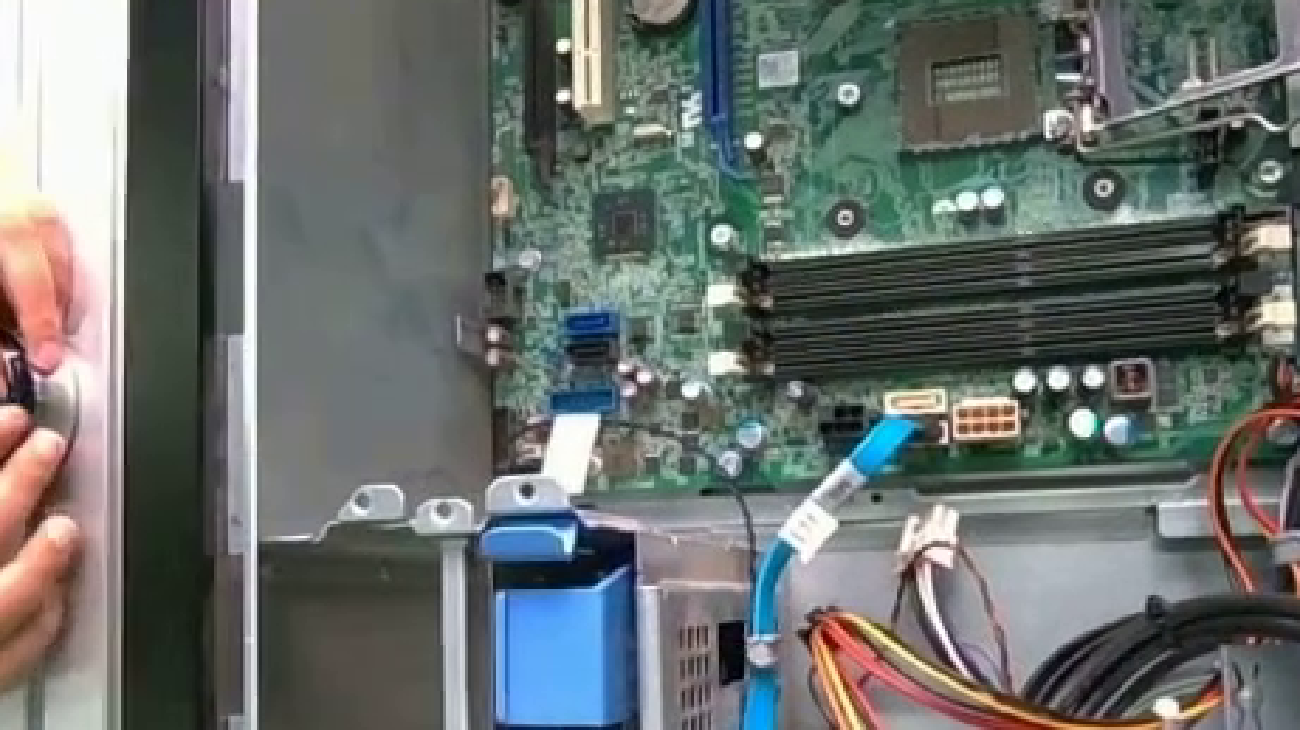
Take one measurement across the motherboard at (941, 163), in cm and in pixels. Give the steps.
Real span ≈ 24.5 cm
Edges: (494, 163), (1292, 163)
Span in the image = 1292 - 494 = 798 px
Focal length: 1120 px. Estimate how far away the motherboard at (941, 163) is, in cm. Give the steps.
Depth = focal length × real span / span in the image = 1120 × 24.5 / 798 = 34.4 cm
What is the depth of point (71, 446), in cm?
44.5
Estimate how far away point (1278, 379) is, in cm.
29.6
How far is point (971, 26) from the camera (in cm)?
33.4
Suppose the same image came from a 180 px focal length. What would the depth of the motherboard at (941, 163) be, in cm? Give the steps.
Depth = focal length × real span / span in the image = 180 × 24.5 / 798 = 5.5 cm
